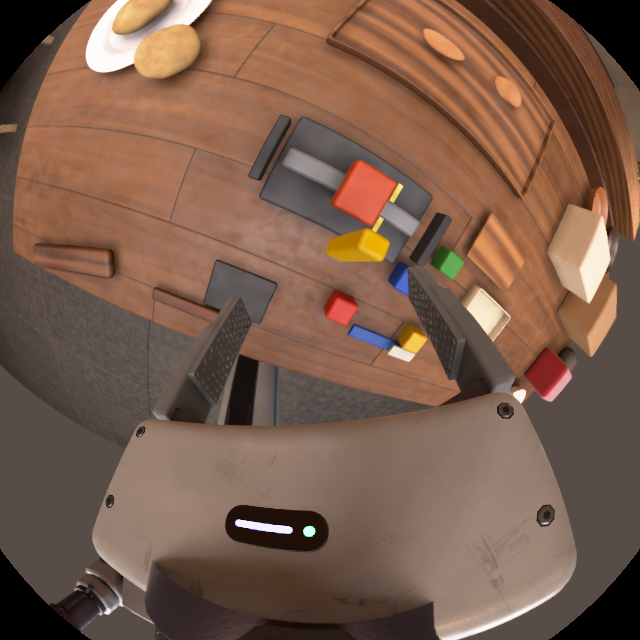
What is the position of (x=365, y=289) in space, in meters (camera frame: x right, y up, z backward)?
(0.083, 0.056, -0.425)

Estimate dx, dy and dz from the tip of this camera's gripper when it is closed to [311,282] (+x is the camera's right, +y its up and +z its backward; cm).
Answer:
(-1.7, 5.0, -26.0)

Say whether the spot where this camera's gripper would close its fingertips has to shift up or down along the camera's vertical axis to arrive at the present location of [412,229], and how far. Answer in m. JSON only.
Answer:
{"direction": "up", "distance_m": 0.122}

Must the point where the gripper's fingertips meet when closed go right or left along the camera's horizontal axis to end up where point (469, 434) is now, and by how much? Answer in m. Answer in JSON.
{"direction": "right", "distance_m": 0.026}

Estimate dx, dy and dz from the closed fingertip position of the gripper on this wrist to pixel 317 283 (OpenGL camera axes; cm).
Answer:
(-0.7, 4.9, -26.3)

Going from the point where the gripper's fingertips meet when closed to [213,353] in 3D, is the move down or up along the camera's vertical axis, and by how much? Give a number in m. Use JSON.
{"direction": "down", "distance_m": 0.031}

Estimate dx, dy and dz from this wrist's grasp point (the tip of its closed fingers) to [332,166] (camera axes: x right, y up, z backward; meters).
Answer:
(0.014, 0.189, -0.124)

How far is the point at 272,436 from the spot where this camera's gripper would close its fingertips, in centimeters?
10.7

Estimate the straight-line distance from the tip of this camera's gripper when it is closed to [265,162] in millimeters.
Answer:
203

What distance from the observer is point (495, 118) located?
0.802ft

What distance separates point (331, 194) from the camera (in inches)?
12.06

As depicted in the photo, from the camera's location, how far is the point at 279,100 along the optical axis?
23.9 cm

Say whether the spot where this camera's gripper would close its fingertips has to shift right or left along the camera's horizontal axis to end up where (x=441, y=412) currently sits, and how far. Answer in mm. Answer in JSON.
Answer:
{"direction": "right", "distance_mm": 23}

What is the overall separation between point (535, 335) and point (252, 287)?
0.89 meters

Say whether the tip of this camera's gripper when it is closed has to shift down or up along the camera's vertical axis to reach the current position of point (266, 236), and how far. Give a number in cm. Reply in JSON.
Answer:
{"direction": "up", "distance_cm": 11.8}

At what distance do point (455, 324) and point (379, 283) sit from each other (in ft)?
1.15

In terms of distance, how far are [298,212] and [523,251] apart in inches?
21.06

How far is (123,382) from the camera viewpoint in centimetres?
148.1

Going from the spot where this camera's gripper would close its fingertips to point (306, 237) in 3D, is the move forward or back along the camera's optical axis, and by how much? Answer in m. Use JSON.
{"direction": "forward", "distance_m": 0.217}

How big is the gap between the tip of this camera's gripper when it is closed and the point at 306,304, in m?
0.28
